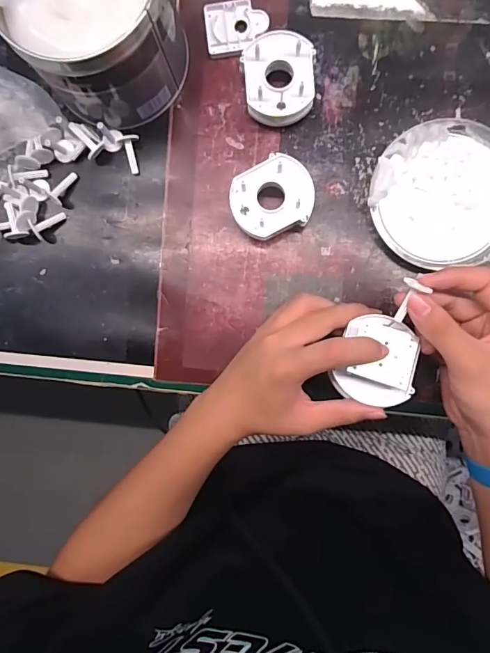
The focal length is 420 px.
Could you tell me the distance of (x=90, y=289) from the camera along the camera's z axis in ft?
1.296

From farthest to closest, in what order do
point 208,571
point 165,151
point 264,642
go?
1. point 165,151
2. point 208,571
3. point 264,642

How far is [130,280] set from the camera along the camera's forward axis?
39.5 cm

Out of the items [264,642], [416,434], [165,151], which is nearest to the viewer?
[264,642]

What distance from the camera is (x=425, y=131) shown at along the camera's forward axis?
366mm

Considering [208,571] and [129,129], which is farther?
[129,129]

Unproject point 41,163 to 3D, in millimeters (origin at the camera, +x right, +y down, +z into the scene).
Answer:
(-190, -152, 391)

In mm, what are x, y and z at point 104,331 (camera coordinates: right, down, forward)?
(-132, 5, 392)

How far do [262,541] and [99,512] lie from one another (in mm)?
153

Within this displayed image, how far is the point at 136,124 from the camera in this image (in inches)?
15.33

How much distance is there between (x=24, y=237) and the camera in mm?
395

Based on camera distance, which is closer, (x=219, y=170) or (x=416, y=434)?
(x=219, y=170)

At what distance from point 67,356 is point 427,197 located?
0.360 meters

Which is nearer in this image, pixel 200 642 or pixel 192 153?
pixel 200 642

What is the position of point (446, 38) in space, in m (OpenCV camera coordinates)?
(0.179, -0.256, 0.371)

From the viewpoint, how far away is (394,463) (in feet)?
1.788

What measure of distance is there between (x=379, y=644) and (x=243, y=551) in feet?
0.448

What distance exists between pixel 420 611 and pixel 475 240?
304 mm

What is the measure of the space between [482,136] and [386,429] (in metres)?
0.360

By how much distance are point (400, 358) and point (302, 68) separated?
0.254 meters

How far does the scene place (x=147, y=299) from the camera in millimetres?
393

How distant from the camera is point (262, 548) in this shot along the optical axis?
38.1cm

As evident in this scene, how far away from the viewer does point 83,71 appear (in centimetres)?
33.0
